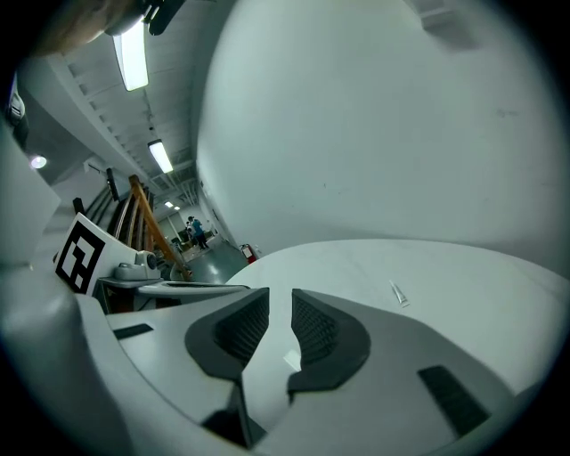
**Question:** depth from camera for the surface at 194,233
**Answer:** 4.22 m.

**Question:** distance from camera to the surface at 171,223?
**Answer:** 4.10 m.

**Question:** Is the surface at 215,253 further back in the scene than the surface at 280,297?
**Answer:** Yes.

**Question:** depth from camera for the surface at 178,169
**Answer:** 2.66 m.

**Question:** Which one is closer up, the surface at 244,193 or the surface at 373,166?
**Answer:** The surface at 373,166.

